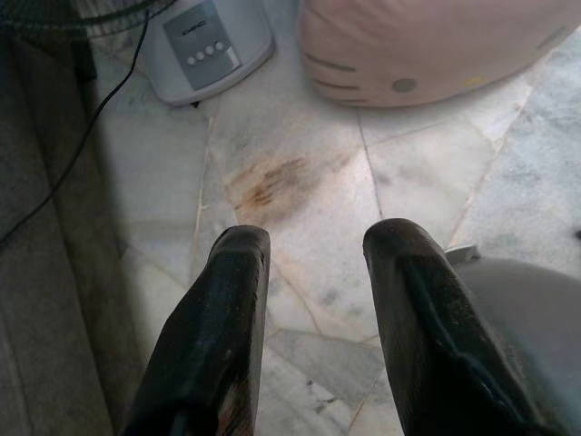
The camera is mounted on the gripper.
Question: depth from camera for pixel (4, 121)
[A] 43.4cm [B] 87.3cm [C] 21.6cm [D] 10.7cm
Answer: A

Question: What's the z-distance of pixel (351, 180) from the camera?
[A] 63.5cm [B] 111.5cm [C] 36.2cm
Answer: A

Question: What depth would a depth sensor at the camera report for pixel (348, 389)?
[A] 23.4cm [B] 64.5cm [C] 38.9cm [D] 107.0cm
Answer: B

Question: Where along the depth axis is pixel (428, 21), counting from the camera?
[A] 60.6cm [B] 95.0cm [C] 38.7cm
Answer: C

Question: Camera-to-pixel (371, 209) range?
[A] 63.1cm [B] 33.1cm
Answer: A

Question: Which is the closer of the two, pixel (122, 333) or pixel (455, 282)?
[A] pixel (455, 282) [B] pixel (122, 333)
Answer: A

